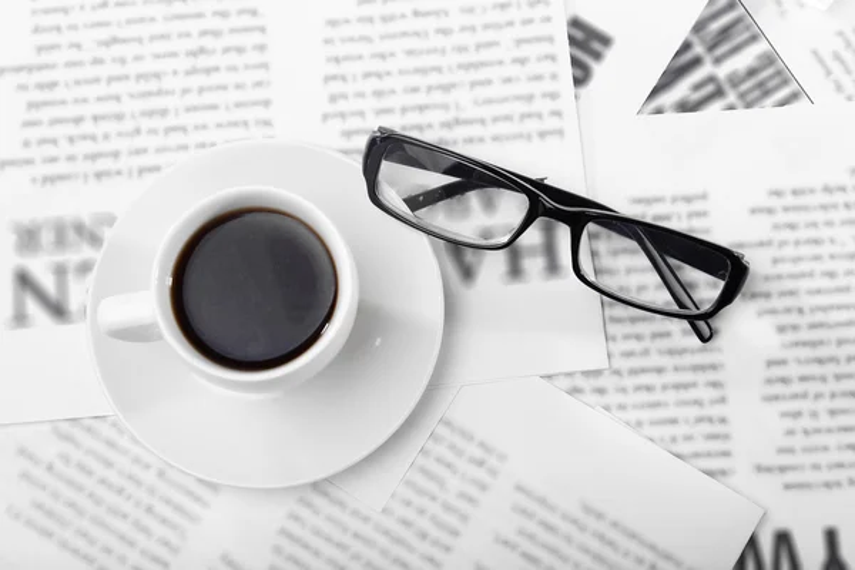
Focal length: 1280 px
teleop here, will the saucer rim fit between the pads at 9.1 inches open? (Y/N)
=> Y
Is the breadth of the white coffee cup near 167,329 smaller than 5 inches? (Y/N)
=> Y
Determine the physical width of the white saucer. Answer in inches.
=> roughly 5.0 inches
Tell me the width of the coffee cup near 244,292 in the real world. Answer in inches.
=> About 2.9 inches, judging by the image.
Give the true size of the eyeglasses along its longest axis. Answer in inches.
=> About 6.0 inches, I think.
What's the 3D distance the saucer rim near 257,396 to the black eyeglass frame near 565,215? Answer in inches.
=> Around 5.2 inches, point to point.
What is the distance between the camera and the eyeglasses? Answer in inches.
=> About 19.6 inches from the camera.
